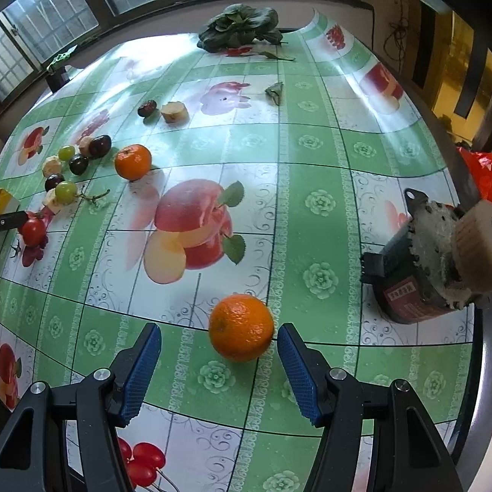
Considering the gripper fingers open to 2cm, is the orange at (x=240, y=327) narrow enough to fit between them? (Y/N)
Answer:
N
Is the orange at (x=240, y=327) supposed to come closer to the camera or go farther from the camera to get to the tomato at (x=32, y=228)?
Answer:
farther
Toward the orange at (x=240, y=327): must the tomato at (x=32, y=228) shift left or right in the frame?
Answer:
right
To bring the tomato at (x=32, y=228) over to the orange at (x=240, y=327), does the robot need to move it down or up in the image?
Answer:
down
